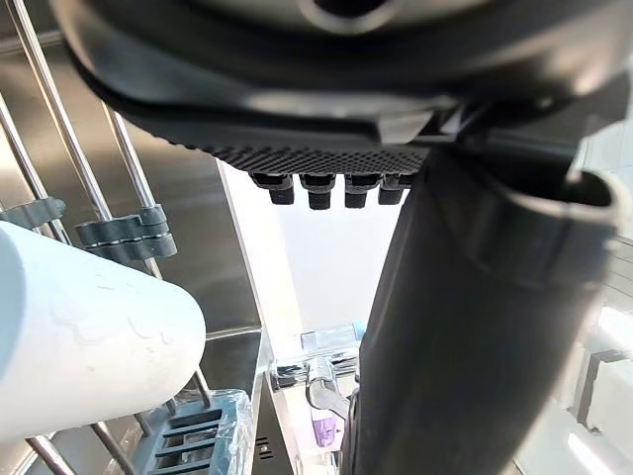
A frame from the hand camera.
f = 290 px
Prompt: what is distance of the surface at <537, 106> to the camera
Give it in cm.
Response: 4.4 centimeters.

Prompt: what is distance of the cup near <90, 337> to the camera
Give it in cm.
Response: 11.2 centimeters.

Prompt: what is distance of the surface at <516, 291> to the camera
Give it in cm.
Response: 4.5 centimeters.

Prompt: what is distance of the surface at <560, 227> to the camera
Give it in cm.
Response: 4.1 centimeters.

